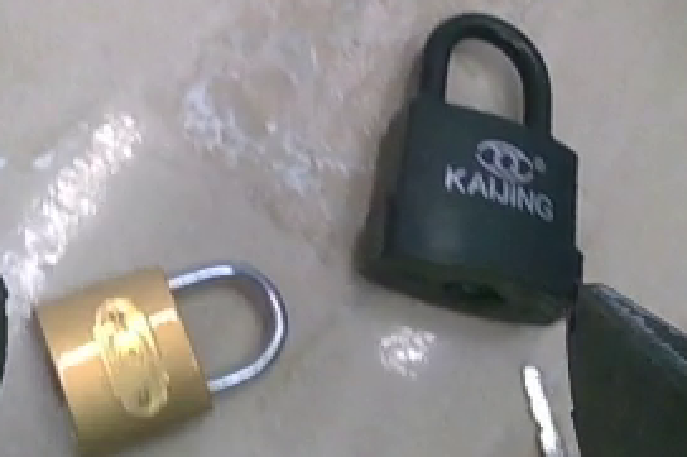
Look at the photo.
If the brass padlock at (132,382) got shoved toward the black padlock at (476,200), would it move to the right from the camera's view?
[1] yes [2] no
[1]
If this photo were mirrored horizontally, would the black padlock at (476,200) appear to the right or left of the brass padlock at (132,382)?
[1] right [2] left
[2]
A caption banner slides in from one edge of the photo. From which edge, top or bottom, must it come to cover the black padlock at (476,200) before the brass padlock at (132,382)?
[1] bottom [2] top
[2]
